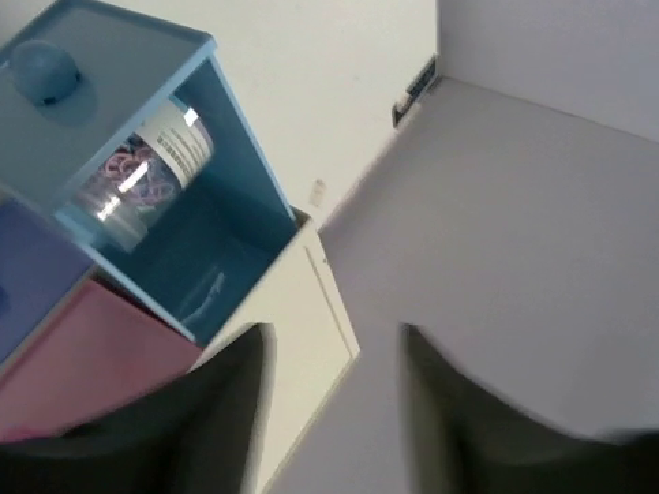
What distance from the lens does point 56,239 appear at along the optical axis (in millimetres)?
277

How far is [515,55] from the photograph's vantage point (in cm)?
68.8

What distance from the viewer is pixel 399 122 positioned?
2.265 ft

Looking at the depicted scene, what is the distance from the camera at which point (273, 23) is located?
0.42 metres

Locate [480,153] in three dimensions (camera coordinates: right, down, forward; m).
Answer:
(0.196, -0.121, 0.690)

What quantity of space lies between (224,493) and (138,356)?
14.2 centimetres

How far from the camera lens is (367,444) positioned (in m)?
0.51

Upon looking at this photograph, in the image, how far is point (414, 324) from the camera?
0.57m

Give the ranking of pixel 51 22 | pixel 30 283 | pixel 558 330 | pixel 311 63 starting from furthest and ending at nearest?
1. pixel 558 330
2. pixel 311 63
3. pixel 30 283
4. pixel 51 22

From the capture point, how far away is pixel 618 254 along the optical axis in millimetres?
575

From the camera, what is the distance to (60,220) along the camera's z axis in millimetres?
154

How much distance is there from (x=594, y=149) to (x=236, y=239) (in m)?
0.55

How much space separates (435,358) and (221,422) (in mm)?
47

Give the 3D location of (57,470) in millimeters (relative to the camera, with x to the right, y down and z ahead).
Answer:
(-25, 20, 49)

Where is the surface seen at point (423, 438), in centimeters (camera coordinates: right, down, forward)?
(2.0, 4.0, 10.8)

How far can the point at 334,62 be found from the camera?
1.684 feet

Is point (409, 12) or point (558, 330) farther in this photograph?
point (409, 12)

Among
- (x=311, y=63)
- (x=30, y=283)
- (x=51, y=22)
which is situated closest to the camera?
(x=51, y=22)

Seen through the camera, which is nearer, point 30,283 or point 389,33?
point 30,283

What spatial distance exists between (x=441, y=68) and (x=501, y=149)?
0.16 meters

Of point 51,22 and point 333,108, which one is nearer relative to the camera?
point 51,22

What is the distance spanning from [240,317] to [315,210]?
1.203ft

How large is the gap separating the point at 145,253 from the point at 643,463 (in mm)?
269
